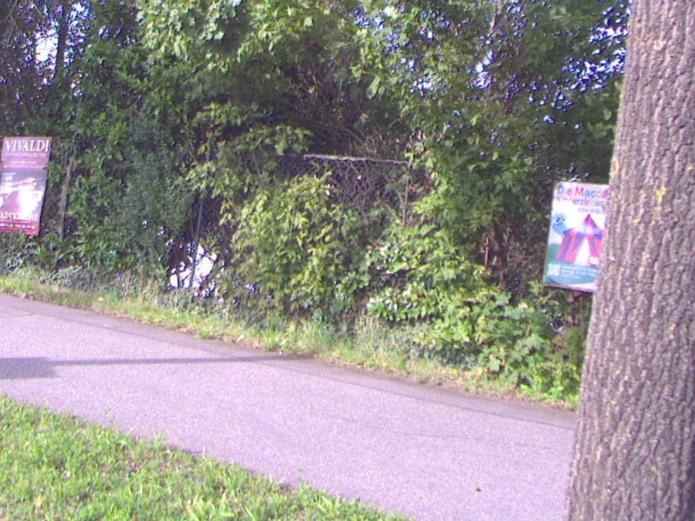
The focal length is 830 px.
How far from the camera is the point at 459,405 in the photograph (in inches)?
259

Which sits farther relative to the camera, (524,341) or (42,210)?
(42,210)

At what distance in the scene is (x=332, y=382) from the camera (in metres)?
6.77

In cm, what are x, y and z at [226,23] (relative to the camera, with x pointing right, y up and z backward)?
(-66, 124, -442)

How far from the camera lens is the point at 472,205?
24.3 feet

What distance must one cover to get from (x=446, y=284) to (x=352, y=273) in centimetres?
101

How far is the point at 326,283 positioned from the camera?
8.15m

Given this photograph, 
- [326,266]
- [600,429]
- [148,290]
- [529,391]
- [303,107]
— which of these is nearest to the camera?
[600,429]

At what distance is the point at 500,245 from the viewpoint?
8.32 m

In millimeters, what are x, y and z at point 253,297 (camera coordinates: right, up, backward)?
(-985, -366, -8445)

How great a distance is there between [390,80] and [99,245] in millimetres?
3921

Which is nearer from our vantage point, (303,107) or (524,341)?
(524,341)

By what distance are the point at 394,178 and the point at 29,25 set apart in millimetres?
5512

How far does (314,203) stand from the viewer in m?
8.01

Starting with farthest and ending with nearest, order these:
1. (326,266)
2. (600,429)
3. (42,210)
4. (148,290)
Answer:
(42,210) > (148,290) > (326,266) > (600,429)

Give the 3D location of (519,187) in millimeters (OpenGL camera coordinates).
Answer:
(1426, 602, -7280)

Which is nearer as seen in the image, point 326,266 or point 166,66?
point 326,266

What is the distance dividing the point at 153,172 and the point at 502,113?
3805 mm

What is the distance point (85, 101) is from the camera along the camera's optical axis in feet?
36.5

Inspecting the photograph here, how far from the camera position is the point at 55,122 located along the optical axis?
1053cm

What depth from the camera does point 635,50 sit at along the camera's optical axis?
7.15 ft

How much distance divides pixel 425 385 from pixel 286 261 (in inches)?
73.4

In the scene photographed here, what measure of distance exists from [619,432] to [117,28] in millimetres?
6964
